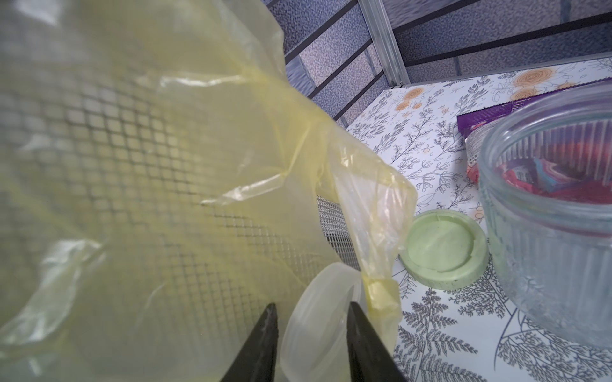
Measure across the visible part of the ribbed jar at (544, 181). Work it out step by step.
True size ≈ 14.6 cm
Edges: (544, 97), (544, 328)
Size in the image = 328 - 97 = 231 px
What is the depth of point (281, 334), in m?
0.097
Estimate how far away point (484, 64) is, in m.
0.449
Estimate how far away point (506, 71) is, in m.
0.360
